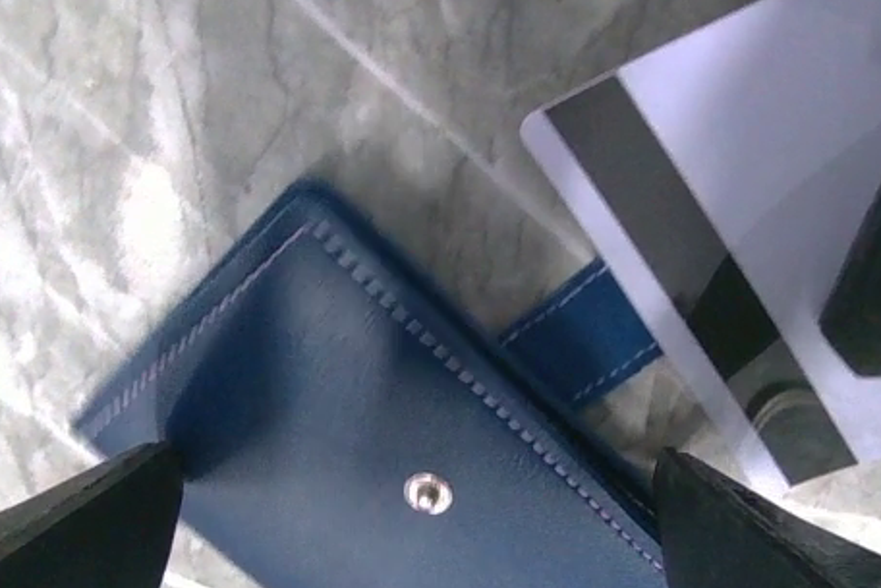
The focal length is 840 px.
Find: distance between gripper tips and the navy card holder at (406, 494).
0.7 centimetres
